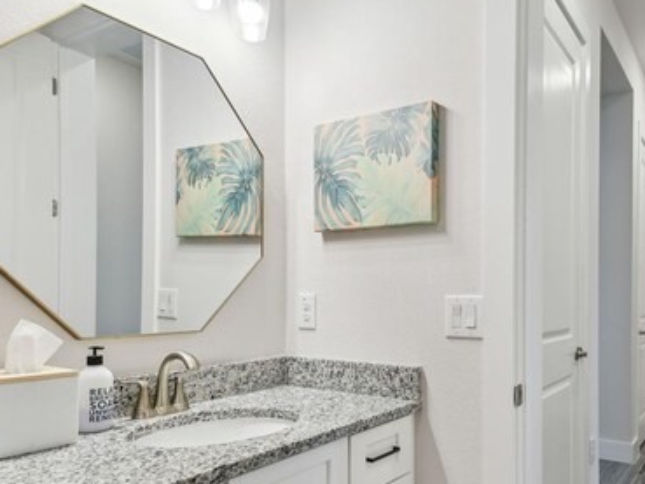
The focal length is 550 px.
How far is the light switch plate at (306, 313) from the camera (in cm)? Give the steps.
Opposite edges: (306, 292), (306, 330)
Real span ≈ 12.7 cm
Span in pixels = 330 − 292 = 38 px
Depth = focal length × real span ÷ span in pixels = 550 × 12.7 ÷ 38 = 183.8 cm
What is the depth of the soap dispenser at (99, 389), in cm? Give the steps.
Opposite edges: (96, 345), (97, 432)
Real span ≈ 19.6 cm
Span in pixels = √((97 − 96)² + (432 − 345)²) = 87 px
Depth = focal length × real span ÷ span in pixels = 550 × 19.6 ÷ 87 = 123.9 cm
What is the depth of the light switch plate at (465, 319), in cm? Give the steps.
Opposite edges: (463, 294), (463, 339)
Real span ≈ 12.0 cm
Span in pixels = 339 − 294 = 45 px
Depth = focal length × real span ÷ span in pixels = 550 × 12.0 ÷ 45 = 146.7 cm
